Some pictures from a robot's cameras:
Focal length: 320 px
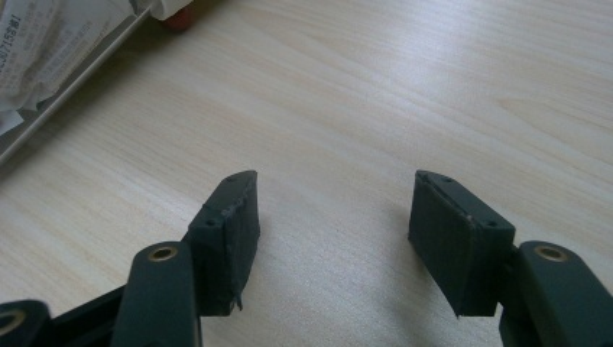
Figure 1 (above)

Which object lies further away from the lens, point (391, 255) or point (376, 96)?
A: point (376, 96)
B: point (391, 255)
A
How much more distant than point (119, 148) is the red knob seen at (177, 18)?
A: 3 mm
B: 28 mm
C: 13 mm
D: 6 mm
B
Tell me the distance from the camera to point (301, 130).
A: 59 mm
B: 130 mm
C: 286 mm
B
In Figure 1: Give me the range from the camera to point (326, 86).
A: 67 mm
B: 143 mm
B
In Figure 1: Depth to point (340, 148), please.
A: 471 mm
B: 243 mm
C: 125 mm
C
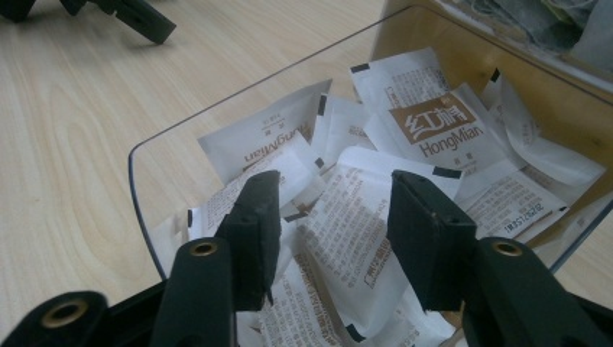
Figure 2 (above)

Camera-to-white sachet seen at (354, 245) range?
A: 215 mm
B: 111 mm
B
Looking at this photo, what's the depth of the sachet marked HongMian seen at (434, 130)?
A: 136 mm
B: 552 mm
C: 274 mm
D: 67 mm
A
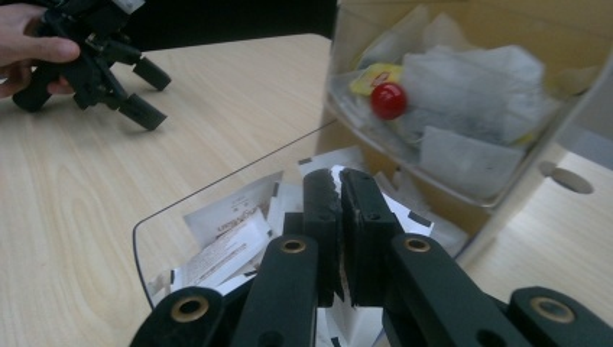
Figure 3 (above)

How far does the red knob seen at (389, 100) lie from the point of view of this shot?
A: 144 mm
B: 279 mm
A
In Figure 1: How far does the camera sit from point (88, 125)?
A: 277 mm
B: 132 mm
B
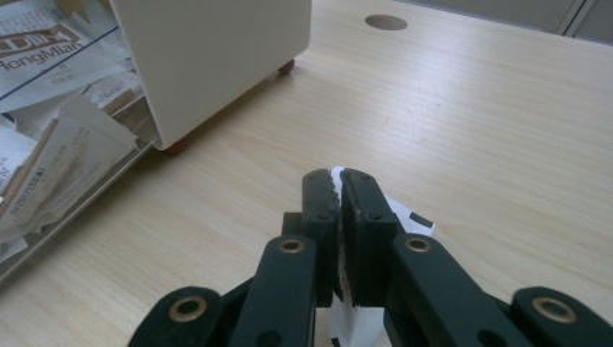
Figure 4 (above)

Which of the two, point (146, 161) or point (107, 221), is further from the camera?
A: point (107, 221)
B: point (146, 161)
B
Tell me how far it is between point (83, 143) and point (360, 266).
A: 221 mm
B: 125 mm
B
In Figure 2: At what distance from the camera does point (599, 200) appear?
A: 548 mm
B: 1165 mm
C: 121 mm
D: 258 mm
C
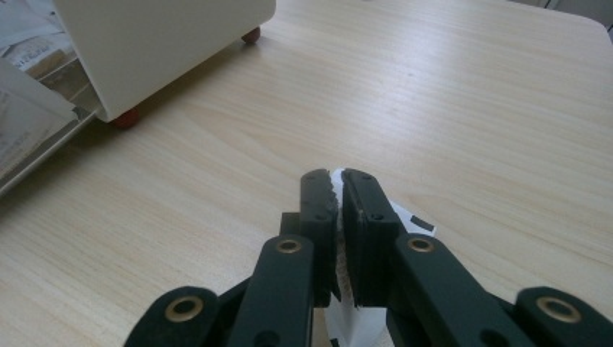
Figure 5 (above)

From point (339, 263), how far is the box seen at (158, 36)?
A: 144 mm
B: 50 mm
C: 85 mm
A
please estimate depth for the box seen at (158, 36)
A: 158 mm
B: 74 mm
A
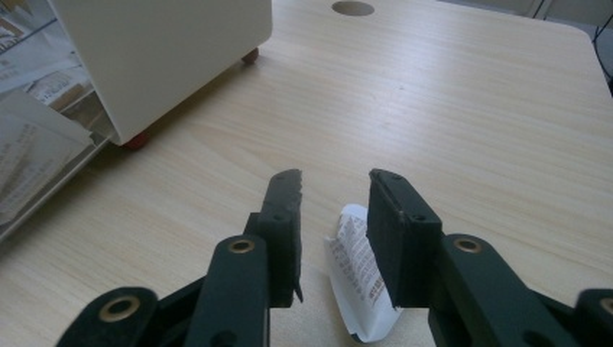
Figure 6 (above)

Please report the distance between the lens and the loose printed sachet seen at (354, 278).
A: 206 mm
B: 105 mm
B
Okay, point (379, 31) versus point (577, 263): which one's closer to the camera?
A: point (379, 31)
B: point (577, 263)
B
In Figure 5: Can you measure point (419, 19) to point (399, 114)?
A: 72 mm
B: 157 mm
B
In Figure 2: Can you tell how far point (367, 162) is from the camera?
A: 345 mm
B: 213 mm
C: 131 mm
C
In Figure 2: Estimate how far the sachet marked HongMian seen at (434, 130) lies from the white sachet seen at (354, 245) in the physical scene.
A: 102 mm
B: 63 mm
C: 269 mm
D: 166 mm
B
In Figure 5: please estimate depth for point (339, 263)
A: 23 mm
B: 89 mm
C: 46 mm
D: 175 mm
B
